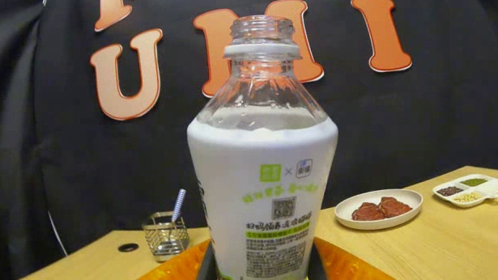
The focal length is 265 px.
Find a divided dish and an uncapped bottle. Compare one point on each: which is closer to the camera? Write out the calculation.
Divided dish: at (470, 190), depth ≈ 38.8 cm
Uncapped bottle: at (261, 215), depth ≈ 8.9 cm
Compare the depths: 8.9 < 38.8
Closer: uncapped bottle
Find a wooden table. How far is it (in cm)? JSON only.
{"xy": [465, 255], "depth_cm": 22.0}
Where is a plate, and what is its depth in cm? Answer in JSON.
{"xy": [379, 210], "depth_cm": 44.6}
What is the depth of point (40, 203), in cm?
63.2
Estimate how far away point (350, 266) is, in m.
0.102
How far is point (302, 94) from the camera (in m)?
0.098
